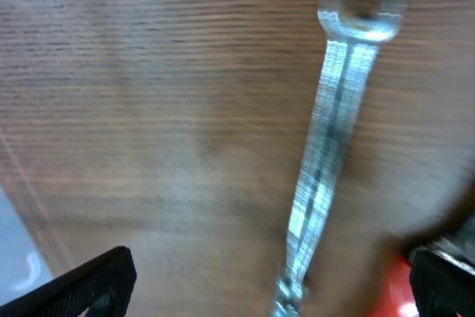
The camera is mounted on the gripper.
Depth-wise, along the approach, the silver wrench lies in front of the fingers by 1.1 inches.
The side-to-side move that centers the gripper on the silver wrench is 1.1 inches right.
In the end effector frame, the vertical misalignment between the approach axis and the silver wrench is 2.7 inches up.
